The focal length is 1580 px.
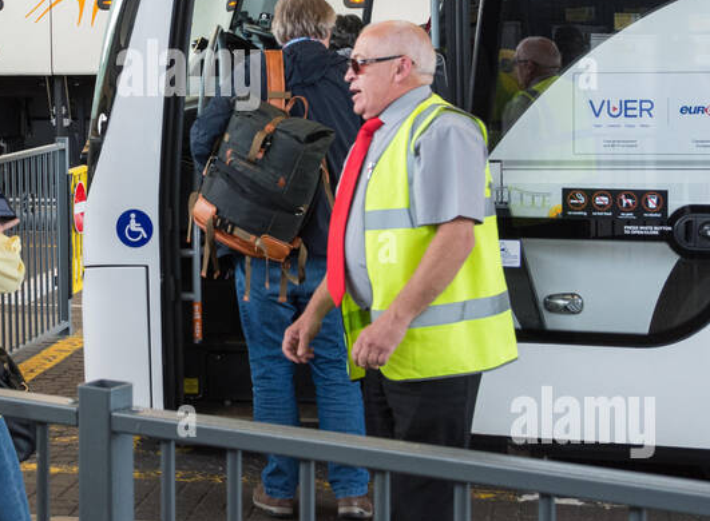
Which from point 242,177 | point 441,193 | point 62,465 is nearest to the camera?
point 441,193

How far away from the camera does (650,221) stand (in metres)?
5.74

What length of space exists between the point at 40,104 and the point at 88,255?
10906 millimetres

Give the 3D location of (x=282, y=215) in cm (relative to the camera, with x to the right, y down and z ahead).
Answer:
(-25, -15, 549)

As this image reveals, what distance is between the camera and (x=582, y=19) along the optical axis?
5.72 metres

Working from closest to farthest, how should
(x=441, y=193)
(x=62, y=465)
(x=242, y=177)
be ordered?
(x=441, y=193) < (x=242, y=177) < (x=62, y=465)

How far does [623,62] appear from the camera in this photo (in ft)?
18.7

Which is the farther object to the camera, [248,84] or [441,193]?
[248,84]

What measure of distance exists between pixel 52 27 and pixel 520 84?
11.0m

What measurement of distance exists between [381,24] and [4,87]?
12796 millimetres

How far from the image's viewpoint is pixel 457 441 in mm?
4313

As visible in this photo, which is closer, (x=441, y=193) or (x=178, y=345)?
(x=441, y=193)

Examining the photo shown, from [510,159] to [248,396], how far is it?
1.55 meters

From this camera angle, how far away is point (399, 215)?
13.9 ft

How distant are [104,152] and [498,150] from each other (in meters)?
1.55

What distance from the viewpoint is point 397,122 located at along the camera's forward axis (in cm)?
429

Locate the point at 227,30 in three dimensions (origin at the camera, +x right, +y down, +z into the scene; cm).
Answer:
(-55, -100, 684)

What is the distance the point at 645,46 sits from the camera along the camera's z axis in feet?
18.7

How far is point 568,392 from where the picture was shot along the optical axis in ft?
19.3

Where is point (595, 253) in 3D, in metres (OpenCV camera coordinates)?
(0.86, -0.03, 5.81)

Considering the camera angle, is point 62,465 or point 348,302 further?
point 62,465

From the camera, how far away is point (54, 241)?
9.45 metres

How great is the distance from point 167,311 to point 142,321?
0.35ft
